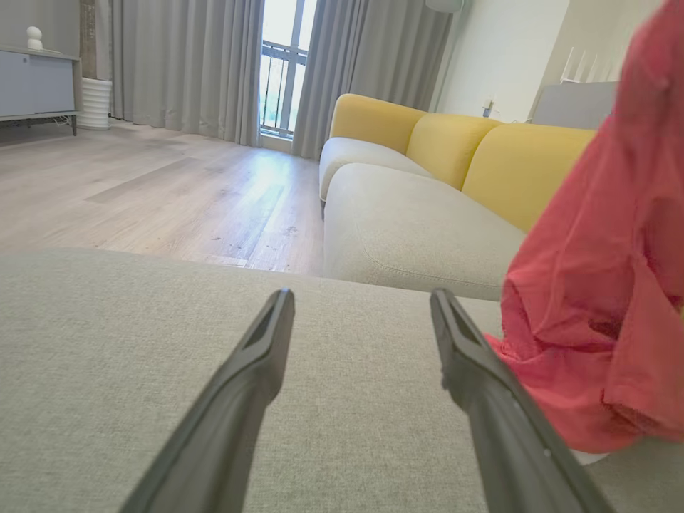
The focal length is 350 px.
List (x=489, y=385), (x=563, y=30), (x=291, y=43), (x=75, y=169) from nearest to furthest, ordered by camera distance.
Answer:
1. (x=489, y=385)
2. (x=563, y=30)
3. (x=75, y=169)
4. (x=291, y=43)

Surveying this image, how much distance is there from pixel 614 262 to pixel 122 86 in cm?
402.7

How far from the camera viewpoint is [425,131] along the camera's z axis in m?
2.321

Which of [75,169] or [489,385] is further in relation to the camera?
[75,169]

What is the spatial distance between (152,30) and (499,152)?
3257mm

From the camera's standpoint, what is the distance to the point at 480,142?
1.575 meters

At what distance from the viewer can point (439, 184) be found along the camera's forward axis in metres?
1.474

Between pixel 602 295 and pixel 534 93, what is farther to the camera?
pixel 534 93

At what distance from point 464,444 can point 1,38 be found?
3.166 m

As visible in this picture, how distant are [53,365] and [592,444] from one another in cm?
36.2

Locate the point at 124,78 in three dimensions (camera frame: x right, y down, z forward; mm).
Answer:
(-1948, -1595, 3222)

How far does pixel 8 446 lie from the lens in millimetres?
174

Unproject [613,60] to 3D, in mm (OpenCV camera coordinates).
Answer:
(1284, -932, 1574)

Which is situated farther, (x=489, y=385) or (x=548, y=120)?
(x=548, y=120)

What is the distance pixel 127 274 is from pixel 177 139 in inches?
122.08

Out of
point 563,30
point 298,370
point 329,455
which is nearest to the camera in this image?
point 329,455

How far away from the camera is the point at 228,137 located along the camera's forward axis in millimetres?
3501

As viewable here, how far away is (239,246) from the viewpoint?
1342 millimetres

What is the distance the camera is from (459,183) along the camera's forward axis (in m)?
1.698

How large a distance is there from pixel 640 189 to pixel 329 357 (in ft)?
0.768

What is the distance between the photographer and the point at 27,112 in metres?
1.957

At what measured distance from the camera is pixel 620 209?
0.629 feet

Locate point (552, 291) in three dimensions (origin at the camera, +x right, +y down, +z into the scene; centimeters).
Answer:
(13.9, 2.3, 22.0)
